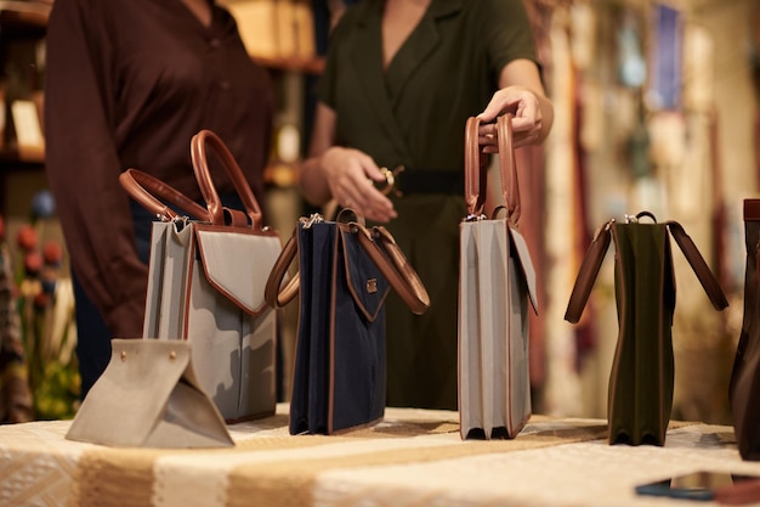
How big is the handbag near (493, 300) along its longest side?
about 0.4 metres
